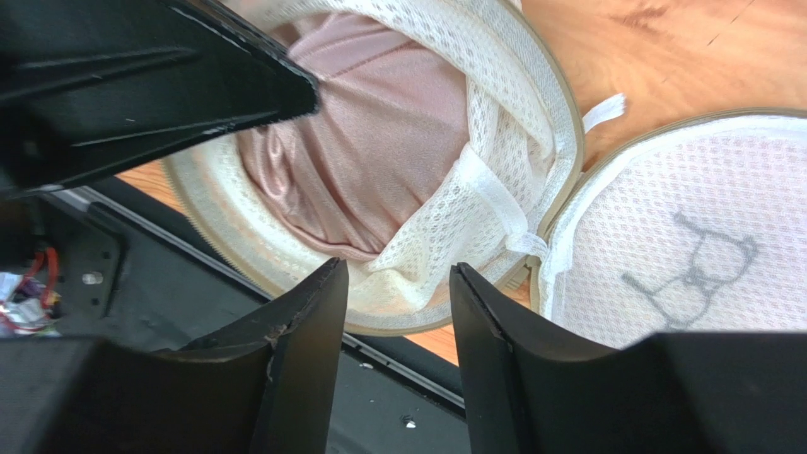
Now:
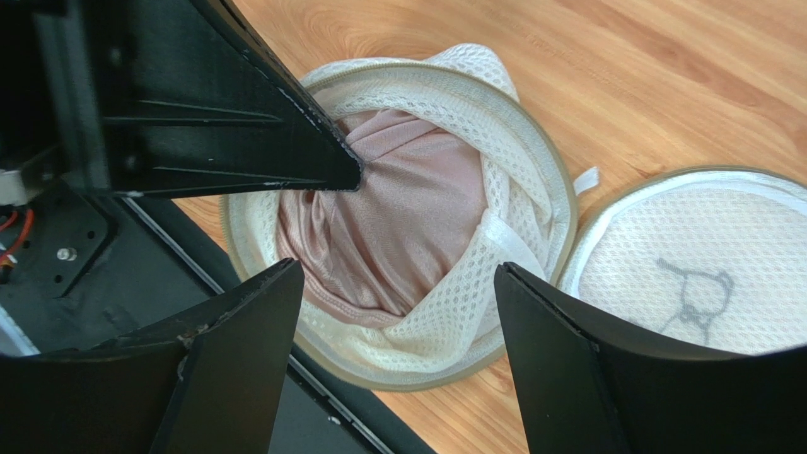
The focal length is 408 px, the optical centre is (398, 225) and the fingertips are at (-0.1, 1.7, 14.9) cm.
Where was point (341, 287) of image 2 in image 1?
[305, 222]
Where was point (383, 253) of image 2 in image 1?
[349, 186]
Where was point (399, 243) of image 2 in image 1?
[366, 177]
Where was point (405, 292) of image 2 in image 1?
[376, 227]
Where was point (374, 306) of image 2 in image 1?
[342, 241]
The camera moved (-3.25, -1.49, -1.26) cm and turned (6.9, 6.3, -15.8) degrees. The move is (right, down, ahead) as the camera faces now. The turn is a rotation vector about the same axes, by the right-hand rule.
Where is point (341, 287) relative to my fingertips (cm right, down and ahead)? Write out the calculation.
Same point in image 1: (305, 222)
Lens distortion: small
Without the rotation = (305, 222) rotated by (-6.9, -6.3, 15.8) degrees = (254, 239)
Shift in x = 254 - 341 = -87 px
Pixels from centre = 254 - 398 = -144 px
Depth = (focal length * move right - pixels from centre * move ahead) / shift = (408 * (-3.25) - (-144) * (-1.26)) / (-87) = (-1326 - 181.44) / (-87) = -1507.44 / (-87) = 17.3 cm
Right of the camera = (x - centre x) * depth / focal length = (341 - 398) * 17.3 / 408 = -2.4 cm
Down from the camera = (y - centre y) * depth / focal length = (287 - 225) * 17.3 / 408 = 2.6 cm
From the fingertips = (right, down, depth) - fingertips = (-2.4, 2.6, 17.3) - (-0.1, 1.7, 14.9) = (-2.3, 0.9, 2.4) cm
Would closing now pinch that exact spot? no
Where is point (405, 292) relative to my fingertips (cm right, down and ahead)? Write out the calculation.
Same point in image 1: (376, 227)
Lens distortion: small
Without the rotation = (376, 227) rotated by (-6.9, -6.3, 15.8) degrees = (324, 264)
Shift in x = 324 - 405 = -81 px
Pixels from centre = 324 - 398 = -74 px
Depth = (focal length * move right - pixels from centre * move ahead) / shift = (408 * (-3.25) - (-74) * (-1.26)) / (-81) = (-1326 - 93.24) / (-81) = -1419.24 / (-81) = 17.5 cm
Right of the camera = (x - centre x) * depth / focal length = (405 - 398) * 17.5 / 408 = 0.3 cm
Down from the camera = (y - centre y) * depth / focal length = (292 - 225) * 17.5 / 408 = 2.9 cm
From the fingertips = (right, down, depth) - fingertips = (0.3, 2.9, 17.5) - (-0.1, 1.7, 14.9) = (0.4, 1.2, 2.6) cm
Would closing now pinch that exact spot? no
